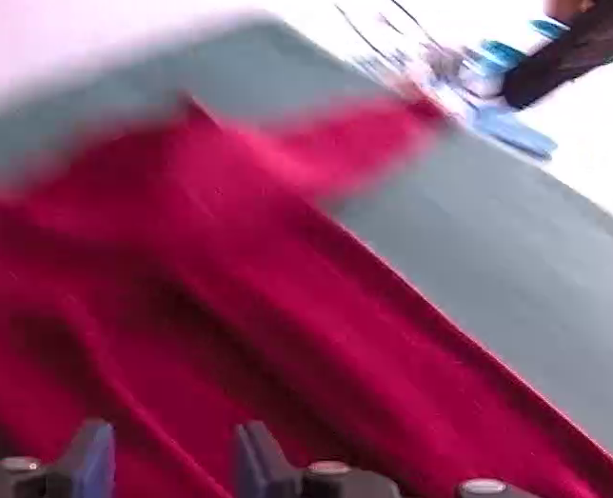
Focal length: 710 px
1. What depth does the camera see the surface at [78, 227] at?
Close to 18.7 inches.
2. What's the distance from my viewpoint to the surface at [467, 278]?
19.3 inches, roughly.
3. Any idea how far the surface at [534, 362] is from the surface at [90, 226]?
Approximately 12.3 inches.
